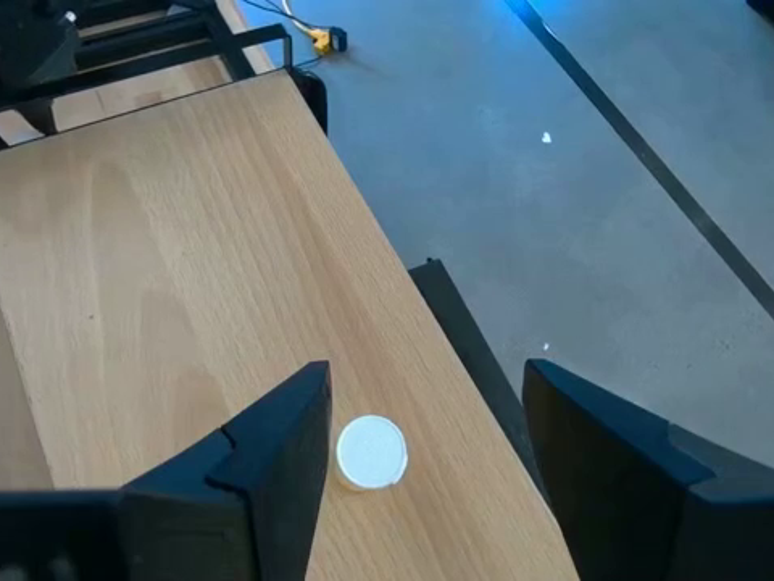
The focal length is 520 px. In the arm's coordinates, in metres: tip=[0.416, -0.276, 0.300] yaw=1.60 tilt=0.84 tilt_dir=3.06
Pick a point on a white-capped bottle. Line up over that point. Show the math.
White-capped bottle: at (374, 452)
Where the gripper would land: (384, 457)
Gap right in the picture ≈ -0.004 m
Gap up in the picture ≈ 0.001 m
Picture right, in the arm's axes = (cos(yaw), sin(yaw)) = (cos(1.60), sin(1.60)) = (-0.029, 1.000)
Picture up, in the arm's axes = (-sin(yaw), cos(yaw)) = (-1.000, -0.029)
Move = gap right · picture right + gap up · picture up = -0.004 · (-0.029, 1.000) + 0.001 · (-1.000, -0.029) = (-0.001, -0.004) m
Goal = tip + move = (0.416, -0.276) + (-0.001, -0.004) = (0.415, -0.280) m
Distance to move = √((-0.001)² + (-0.004)²) = 0.004 m
Already lined up (within 0.02 m)? 0.004 < 0.02, so yes
